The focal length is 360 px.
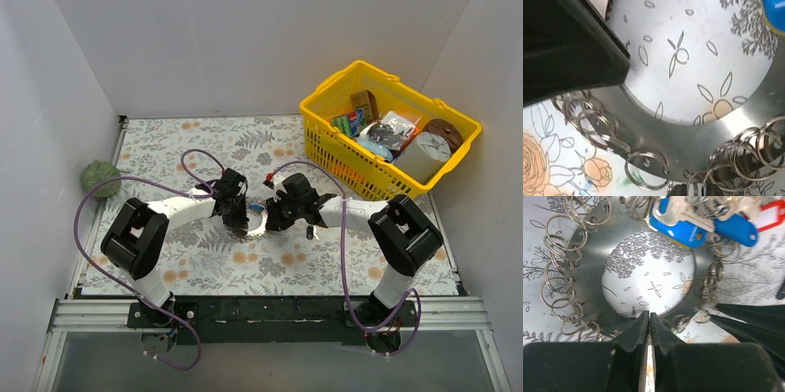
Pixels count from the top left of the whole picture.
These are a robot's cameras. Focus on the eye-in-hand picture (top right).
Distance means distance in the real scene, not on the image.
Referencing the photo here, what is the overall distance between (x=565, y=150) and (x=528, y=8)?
0.110m

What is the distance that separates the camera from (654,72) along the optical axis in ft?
0.577

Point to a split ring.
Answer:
(692, 186)

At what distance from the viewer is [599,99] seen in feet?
0.630

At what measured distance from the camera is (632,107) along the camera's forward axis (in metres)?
0.181

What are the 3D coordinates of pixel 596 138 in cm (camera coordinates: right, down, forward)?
(-3.0, 2.2, 19.5)

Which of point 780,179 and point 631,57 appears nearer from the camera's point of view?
point 780,179

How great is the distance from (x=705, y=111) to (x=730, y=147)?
0.020 m

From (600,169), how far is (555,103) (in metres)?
0.046

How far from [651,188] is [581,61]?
7.5cm

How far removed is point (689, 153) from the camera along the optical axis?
0.166 metres

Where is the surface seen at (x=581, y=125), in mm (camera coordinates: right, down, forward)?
(-39, 15, 200)

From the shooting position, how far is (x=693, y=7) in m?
0.164

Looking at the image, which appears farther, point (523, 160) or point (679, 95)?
point (523, 160)

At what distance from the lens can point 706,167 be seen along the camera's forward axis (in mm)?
162

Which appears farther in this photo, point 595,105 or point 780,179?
point 595,105

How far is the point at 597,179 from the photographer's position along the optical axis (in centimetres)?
19.8

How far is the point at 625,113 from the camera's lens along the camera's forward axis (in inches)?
7.23
